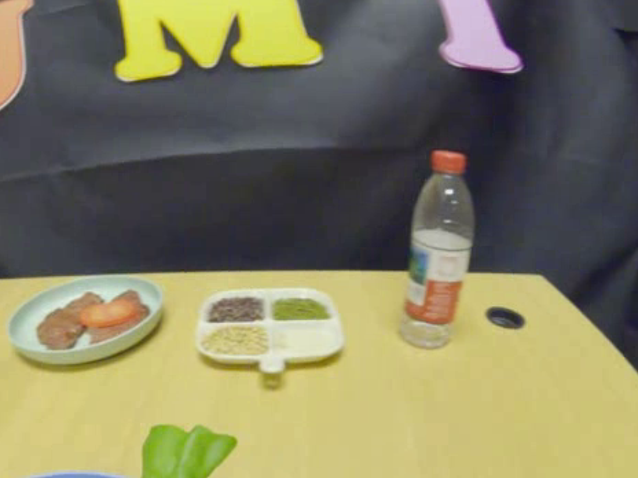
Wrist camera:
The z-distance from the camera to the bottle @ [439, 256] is 45 cm.
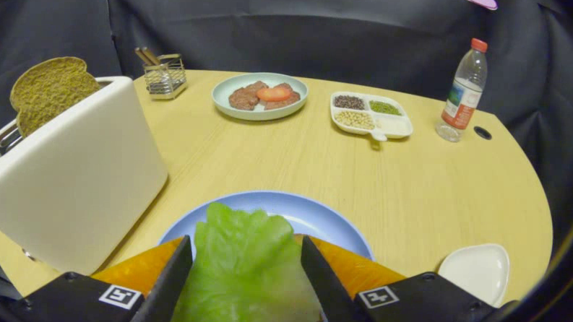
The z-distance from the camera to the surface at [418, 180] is 31 cm.
